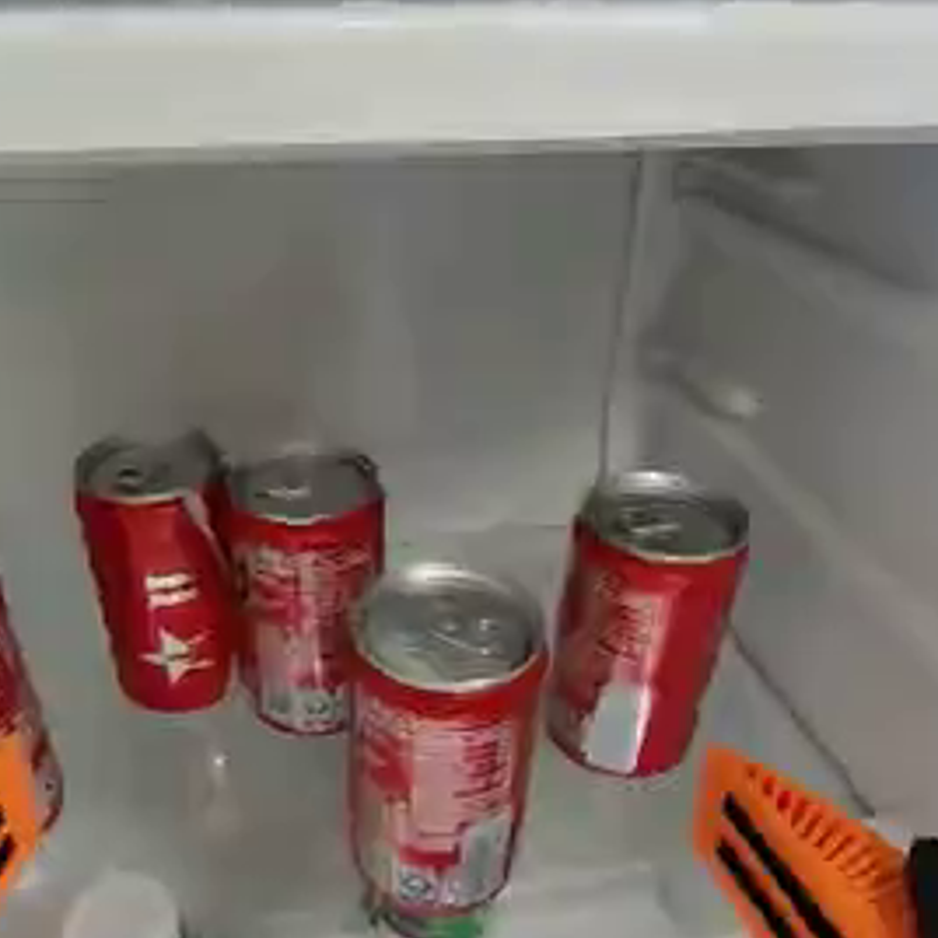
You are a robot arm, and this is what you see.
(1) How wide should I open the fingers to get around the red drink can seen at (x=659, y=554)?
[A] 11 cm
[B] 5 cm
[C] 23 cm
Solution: B
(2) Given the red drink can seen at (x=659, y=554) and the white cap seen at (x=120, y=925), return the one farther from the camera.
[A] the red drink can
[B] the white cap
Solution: B
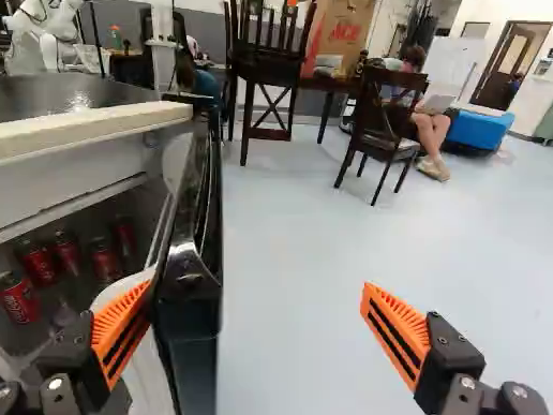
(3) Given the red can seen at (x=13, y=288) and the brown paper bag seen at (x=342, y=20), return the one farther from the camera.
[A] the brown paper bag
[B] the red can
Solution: A
